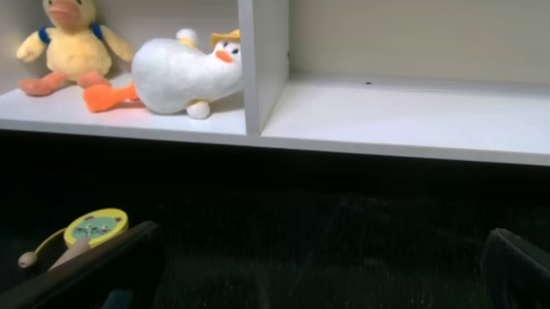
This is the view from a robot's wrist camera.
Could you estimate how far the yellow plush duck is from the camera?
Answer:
around 15.1 inches
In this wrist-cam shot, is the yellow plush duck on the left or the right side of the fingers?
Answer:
left
